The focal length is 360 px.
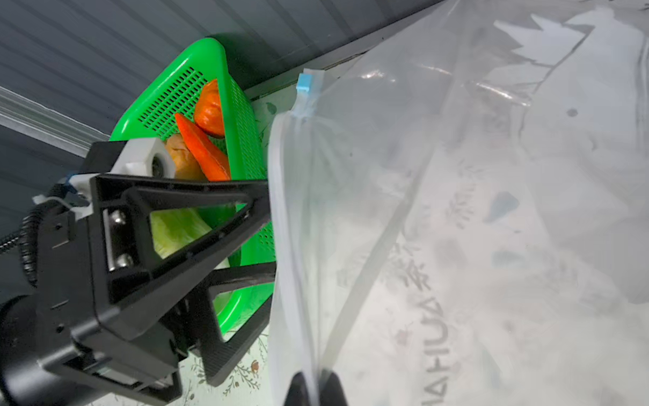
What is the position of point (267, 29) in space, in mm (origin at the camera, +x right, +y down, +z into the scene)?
(-78, -219, 474)

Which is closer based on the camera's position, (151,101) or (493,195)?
(493,195)

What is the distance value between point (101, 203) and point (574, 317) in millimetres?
295

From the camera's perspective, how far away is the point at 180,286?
141mm

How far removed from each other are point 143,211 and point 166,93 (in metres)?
0.430

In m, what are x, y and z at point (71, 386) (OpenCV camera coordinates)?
(-0.108, 0.073, 0.155)

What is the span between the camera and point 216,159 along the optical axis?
462 mm

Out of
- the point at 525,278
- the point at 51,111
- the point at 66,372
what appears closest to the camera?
the point at 66,372

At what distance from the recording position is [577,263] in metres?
0.263

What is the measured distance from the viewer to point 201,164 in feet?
1.550

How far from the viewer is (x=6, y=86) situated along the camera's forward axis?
61.4 centimetres

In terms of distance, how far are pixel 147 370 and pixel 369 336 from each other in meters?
0.217

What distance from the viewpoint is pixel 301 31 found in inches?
18.66

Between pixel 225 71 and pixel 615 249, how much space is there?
1.340 feet

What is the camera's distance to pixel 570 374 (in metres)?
0.249

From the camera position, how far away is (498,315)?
0.281 meters

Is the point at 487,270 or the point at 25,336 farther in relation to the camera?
the point at 487,270

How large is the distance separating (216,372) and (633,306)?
264 millimetres

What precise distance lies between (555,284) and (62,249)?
11.83 inches

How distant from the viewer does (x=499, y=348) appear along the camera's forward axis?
276 millimetres

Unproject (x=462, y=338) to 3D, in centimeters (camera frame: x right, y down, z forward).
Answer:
(10.8, 9.9, 29.1)

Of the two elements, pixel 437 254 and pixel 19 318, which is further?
pixel 437 254

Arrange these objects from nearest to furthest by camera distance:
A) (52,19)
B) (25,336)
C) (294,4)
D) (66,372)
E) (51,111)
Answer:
(66,372), (25,336), (294,4), (52,19), (51,111)
